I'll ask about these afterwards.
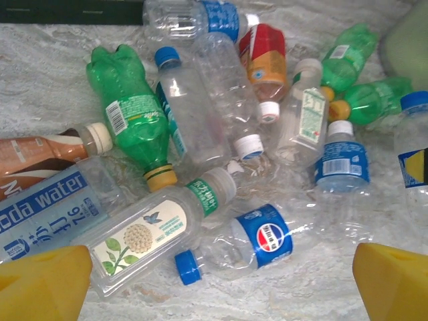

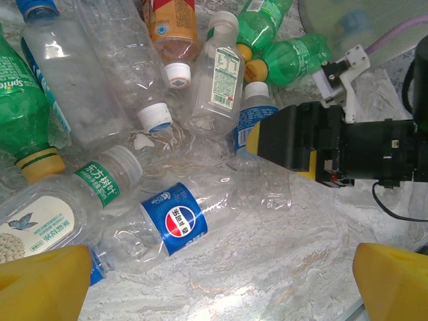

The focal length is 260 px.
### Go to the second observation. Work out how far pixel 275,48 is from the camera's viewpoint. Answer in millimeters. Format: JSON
{"answer_mm": 356}

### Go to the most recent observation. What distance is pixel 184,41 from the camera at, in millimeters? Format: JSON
{"answer_mm": 288}

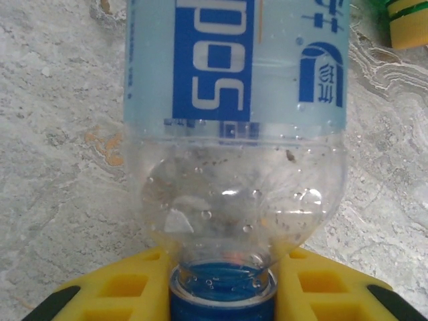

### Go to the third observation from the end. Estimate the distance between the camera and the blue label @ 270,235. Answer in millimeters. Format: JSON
{"answer_mm": 251}

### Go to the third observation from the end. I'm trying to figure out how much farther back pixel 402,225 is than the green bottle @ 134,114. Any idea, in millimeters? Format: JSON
{"answer_mm": 117}

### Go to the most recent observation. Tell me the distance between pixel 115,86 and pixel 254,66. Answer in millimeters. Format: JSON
{"answer_mm": 63}

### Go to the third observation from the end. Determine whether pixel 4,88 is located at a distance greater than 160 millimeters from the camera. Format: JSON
{"answer": true}

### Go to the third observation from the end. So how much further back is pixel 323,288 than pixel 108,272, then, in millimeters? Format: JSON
{"answer_mm": 108}

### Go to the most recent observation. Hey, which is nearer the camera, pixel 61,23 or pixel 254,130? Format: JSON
{"answer": "pixel 254,130"}

